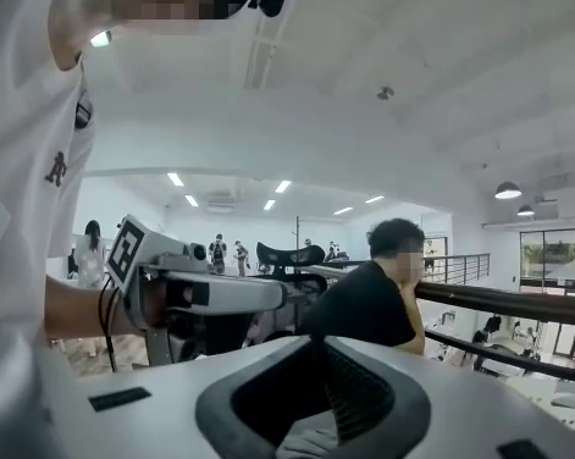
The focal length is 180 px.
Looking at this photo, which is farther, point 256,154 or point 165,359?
point 256,154

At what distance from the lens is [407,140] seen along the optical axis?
2.910 m

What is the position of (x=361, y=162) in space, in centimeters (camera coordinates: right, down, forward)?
(116.3, -109.4, 273.3)

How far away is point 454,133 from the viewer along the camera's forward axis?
255.8cm

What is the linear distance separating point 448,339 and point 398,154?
3.321m

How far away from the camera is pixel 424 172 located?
307.4cm

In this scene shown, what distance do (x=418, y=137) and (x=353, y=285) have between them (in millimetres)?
3946

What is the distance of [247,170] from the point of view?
2.329 m

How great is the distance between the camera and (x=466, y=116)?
2.073 metres

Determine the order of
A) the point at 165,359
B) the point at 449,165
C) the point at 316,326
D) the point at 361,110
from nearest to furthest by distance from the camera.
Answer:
the point at 165,359 → the point at 316,326 → the point at 361,110 → the point at 449,165

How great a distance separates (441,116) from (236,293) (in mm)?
4068

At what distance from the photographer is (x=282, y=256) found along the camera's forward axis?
880mm

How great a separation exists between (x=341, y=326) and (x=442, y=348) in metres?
5.015

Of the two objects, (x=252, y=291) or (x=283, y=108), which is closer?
(x=252, y=291)

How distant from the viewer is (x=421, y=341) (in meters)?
0.462

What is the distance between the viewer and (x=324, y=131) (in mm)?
2549

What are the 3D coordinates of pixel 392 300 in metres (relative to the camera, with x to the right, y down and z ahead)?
(0.347, 0.237, 0.520)
